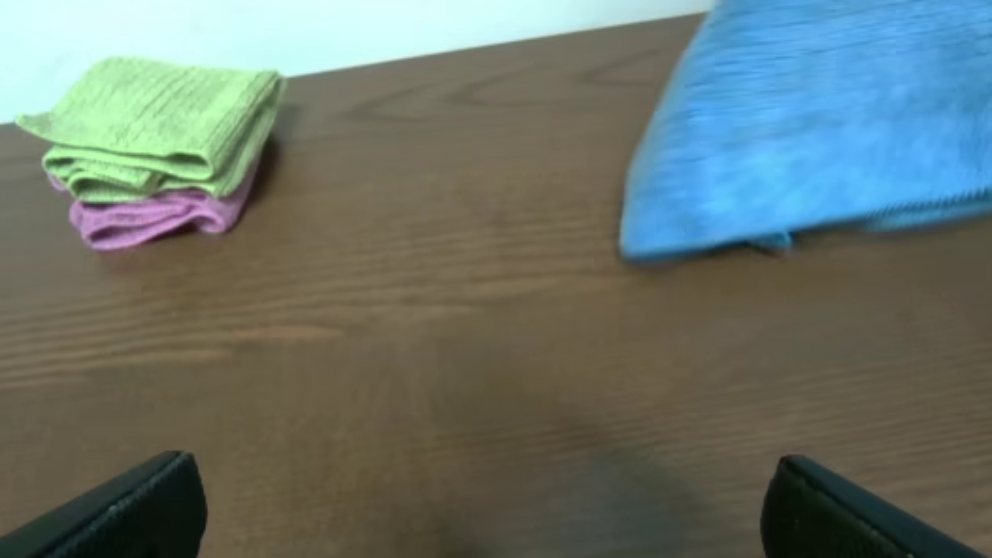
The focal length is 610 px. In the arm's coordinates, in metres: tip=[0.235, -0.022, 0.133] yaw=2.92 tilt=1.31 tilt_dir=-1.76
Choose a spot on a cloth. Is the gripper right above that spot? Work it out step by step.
Cloth: pixel (157, 127)
Spot straight below the gripper: below the image
Offset right in the image ≈ -0.217 m
Offset up in the image ≈ 0.305 m
Image right, in the arm's axes = (cos(yaw), sin(yaw)) = (cos(2.92), sin(2.92)) = (-0.976, 0.220)
Image up, in the arm's axes = (-sin(yaw), cos(yaw)) = (-0.220, -0.976)
Move = offset right × image right + offset up × image up = -0.217 × (-0.976, 0.220) + 0.305 × (-0.220, -0.976) = (0.145, -0.345) m
New position = tip + move = (0.235, -0.022) + (0.145, -0.345) = (0.380, -0.367) m
Length of the move = √(0.145² + (-0.345)²) = 0.374 m
Lined up (within 0.02 m)? 0.374 ≥ 0.02, so no
